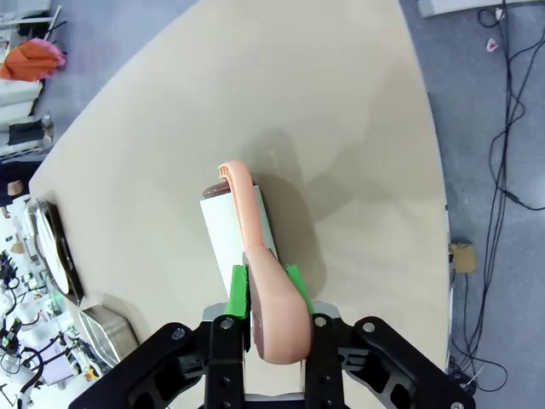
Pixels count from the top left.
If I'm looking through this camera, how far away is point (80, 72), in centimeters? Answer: 219.4
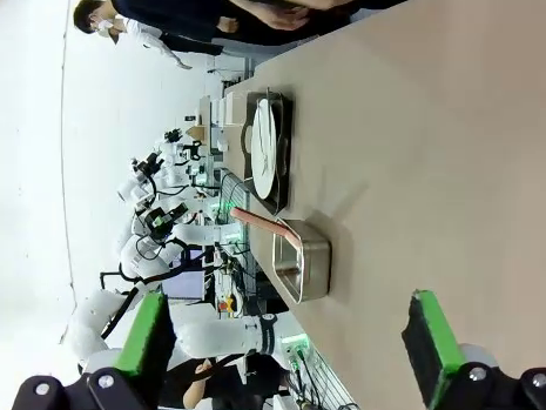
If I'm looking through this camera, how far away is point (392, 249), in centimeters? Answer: 53.1
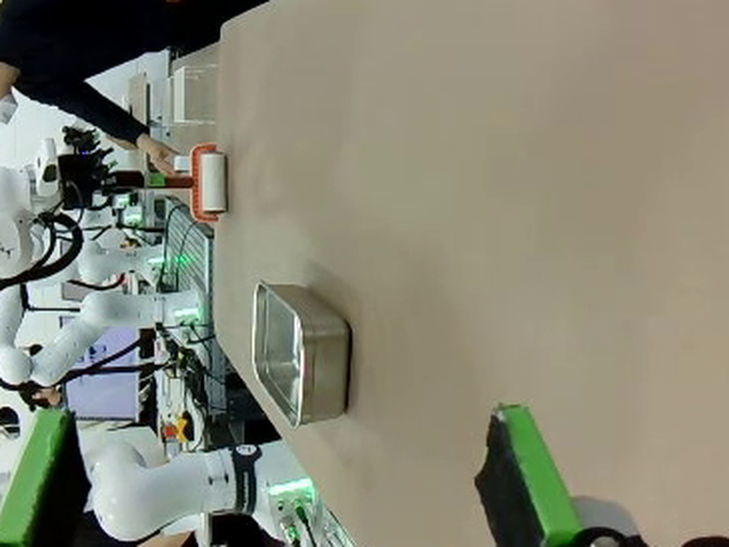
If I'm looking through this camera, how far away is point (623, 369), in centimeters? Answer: 38.2
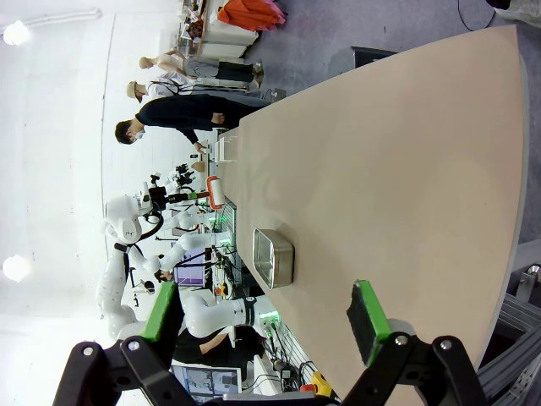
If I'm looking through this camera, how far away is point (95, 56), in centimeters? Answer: 399.0
